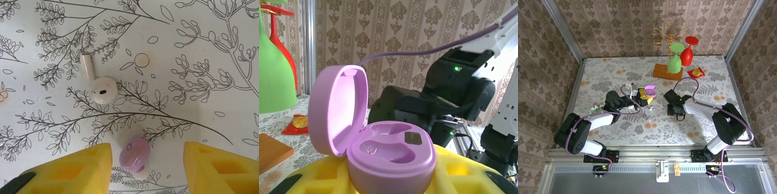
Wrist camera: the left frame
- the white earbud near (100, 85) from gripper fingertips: 4.4 cm.
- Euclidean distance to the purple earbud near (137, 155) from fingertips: 2.0 cm.
